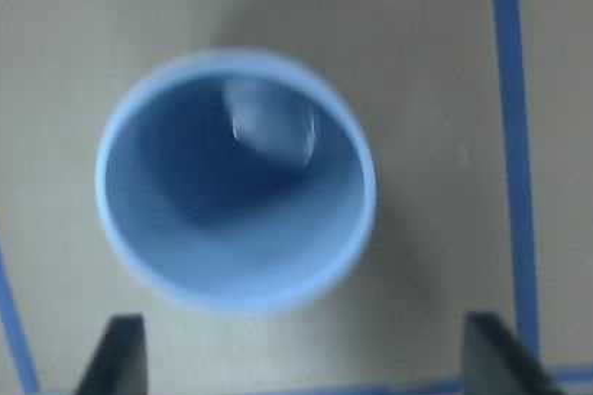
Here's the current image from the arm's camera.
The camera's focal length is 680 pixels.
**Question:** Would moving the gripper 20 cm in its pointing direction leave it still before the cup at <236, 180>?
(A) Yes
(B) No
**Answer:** B

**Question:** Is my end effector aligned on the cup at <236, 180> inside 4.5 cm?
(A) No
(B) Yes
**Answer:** B

